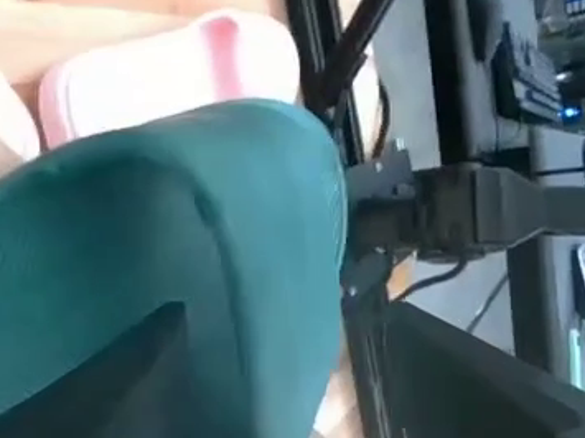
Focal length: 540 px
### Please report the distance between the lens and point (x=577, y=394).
Somewhere near 7.0cm.

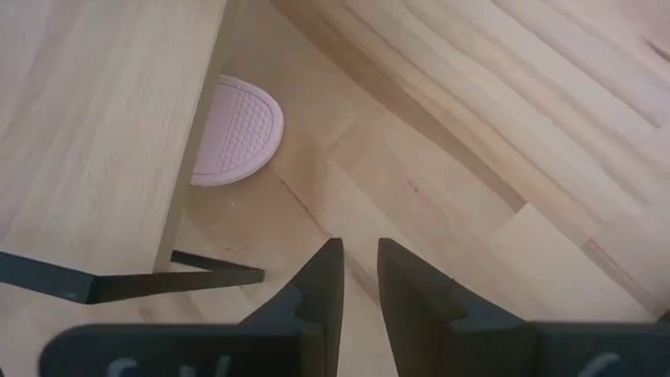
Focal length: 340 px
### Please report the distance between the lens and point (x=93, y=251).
Somewhere near 17.8cm.

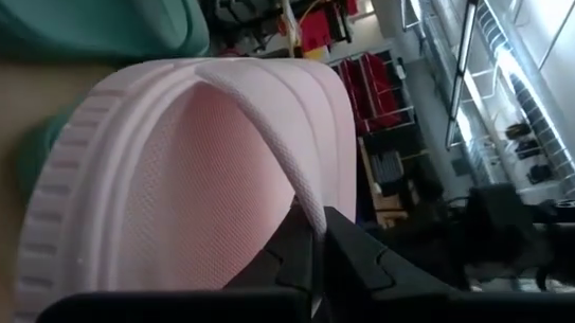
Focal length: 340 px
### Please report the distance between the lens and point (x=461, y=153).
Somewhere near 510.0cm.

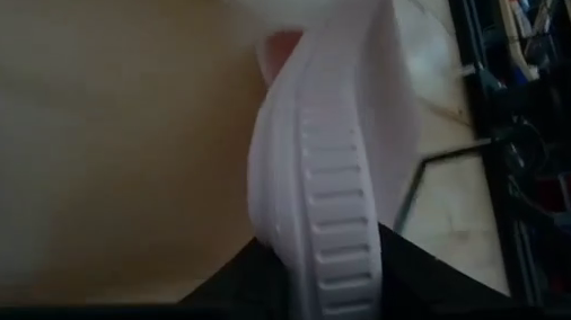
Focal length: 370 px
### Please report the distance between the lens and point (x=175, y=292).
Somewhere near 13.4cm.

